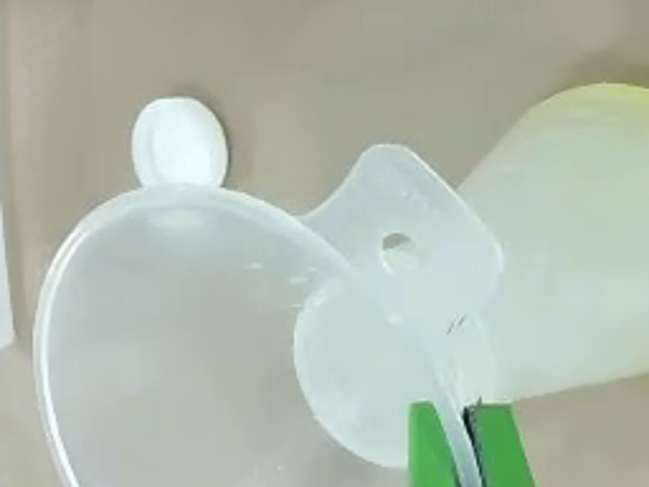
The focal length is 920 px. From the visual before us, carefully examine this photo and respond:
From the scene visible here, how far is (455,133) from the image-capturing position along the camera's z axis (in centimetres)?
35.7

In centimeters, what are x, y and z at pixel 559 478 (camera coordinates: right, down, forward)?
(9.6, 9.9, 36.5)

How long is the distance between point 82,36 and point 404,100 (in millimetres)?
202

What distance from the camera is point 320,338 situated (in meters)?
0.183

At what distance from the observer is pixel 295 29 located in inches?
15.42

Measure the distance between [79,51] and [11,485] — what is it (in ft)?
1.071

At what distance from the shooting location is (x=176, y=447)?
0.189 meters

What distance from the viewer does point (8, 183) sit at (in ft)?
1.773

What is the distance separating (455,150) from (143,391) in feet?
0.674

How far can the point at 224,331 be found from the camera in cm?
18.5

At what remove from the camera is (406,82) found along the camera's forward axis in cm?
36.5

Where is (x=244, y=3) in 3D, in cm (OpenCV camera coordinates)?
(-3.8, -10.8, 40.5)

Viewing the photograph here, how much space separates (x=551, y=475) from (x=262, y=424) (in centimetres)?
21.6

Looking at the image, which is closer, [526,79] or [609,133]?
[609,133]

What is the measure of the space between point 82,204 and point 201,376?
33.6cm

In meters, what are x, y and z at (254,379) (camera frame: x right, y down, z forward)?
(-0.015, 0.028, 0.188)

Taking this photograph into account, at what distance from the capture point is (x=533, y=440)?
1.208 ft

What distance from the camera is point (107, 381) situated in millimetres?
185

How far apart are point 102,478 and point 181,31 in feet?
0.945
